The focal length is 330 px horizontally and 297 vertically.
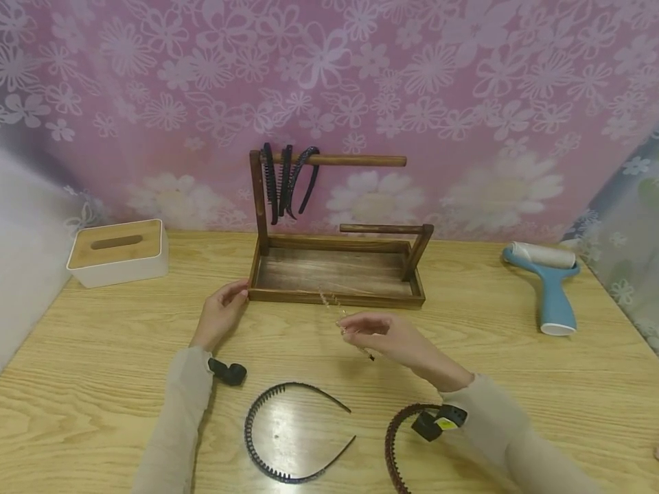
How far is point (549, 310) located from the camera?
1.883 feet

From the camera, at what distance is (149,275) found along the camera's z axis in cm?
57.2

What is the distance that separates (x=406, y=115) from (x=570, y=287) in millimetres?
468

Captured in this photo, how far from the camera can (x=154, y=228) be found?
606 mm

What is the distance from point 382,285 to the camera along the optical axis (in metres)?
0.62

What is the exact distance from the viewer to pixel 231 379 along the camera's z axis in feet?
1.48

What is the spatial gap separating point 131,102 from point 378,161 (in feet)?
1.21

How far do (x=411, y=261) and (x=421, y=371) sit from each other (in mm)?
248

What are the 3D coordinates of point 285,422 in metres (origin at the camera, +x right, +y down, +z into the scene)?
(-0.059, 0.259, 0.434)

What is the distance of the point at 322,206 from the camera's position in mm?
649

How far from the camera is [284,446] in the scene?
1.365 feet

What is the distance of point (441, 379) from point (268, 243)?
1.309ft

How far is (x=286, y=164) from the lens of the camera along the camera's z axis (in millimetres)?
473

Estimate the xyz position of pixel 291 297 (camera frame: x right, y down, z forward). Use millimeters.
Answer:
(-66, 97, 568)

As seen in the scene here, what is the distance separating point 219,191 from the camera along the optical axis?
2.031 ft

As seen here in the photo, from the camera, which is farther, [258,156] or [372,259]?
[372,259]

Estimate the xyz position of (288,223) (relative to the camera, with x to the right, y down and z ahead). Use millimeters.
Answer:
(-86, -56, 687)

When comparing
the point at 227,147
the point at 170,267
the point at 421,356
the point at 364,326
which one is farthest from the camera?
the point at 170,267

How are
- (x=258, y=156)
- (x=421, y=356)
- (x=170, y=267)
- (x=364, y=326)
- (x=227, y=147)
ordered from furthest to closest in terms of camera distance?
(x=170, y=267), (x=227, y=147), (x=258, y=156), (x=364, y=326), (x=421, y=356)

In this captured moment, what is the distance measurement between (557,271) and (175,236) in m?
0.74

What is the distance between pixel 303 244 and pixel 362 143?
0.24 m

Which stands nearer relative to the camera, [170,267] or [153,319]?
[153,319]

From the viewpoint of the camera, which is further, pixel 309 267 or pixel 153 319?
pixel 309 267
